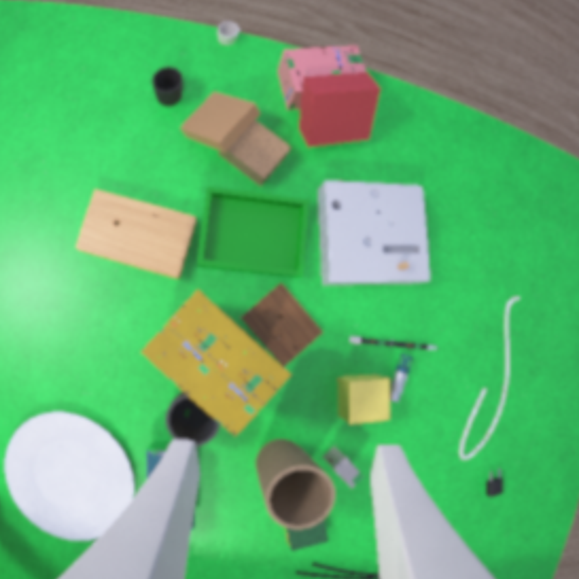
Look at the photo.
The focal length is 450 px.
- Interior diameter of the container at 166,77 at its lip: 4.0 cm
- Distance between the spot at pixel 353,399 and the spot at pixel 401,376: 9.9 cm
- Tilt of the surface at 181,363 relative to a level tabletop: 0 deg
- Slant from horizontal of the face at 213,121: 35 deg
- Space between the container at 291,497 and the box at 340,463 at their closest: 2.4 cm
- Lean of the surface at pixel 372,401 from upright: 90 deg
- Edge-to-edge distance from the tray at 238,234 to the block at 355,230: 2.0 cm
